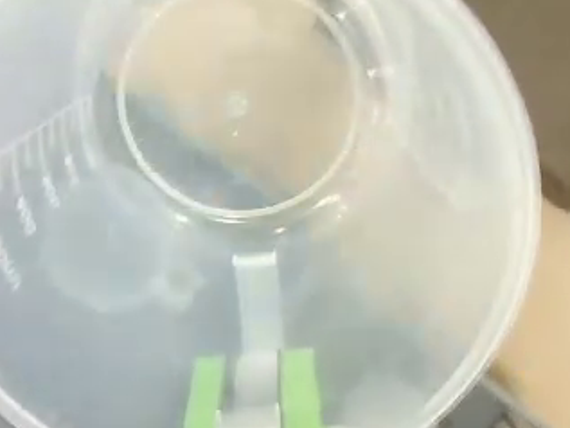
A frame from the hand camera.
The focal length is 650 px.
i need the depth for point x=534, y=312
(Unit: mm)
530 millimetres
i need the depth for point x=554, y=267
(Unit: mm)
525 millimetres
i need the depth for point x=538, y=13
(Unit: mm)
503 millimetres
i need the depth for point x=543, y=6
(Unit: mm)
502 millimetres
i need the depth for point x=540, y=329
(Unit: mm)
531 millimetres
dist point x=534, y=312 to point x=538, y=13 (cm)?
24.9 centimetres
